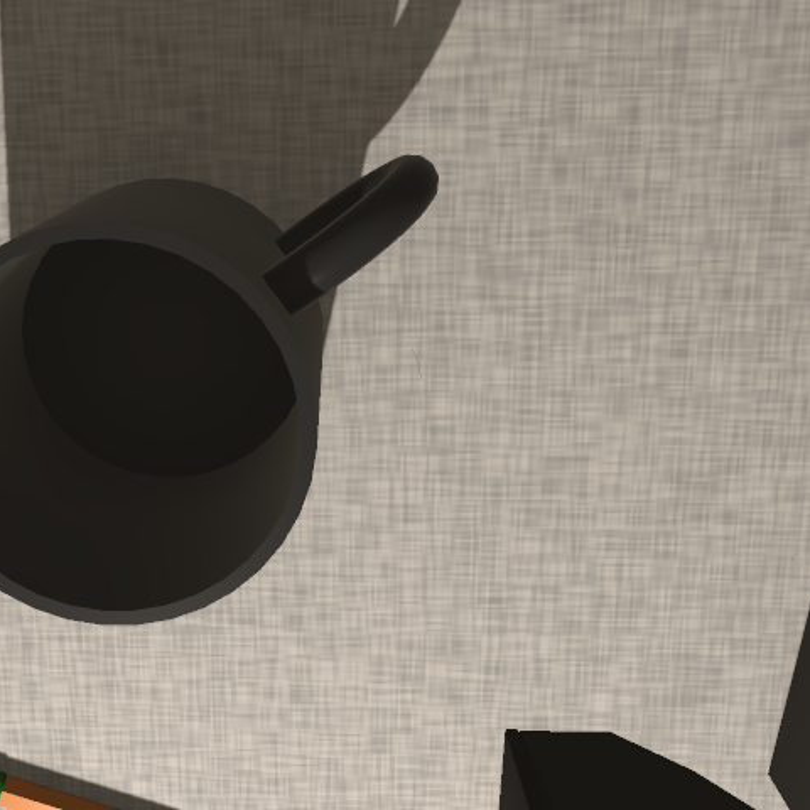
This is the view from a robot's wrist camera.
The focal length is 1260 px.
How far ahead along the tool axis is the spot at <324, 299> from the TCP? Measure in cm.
20.0cm.

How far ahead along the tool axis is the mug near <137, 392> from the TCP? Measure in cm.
19.7cm.

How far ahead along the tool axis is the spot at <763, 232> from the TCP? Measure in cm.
19.5cm.

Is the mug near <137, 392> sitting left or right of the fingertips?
Left.

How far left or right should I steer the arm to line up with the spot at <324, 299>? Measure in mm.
23mm to the right.

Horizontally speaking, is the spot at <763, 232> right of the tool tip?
Yes.

